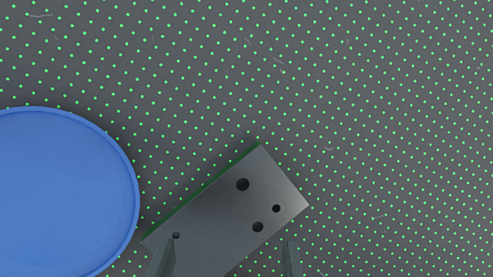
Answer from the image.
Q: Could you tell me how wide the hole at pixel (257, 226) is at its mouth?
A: 0.4 inches
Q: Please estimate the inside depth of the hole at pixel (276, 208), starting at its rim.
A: 0.3 inches
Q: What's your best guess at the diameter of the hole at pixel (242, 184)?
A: 0.4 inches
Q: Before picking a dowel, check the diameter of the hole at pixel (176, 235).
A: 0.2 inches
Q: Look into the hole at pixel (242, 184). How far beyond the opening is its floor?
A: 0.4 inches
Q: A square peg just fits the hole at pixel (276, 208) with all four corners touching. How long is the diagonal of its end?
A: 0.3 inches
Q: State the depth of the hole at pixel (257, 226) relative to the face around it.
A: 0.3 inches
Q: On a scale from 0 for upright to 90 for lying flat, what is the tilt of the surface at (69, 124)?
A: 67 degrees
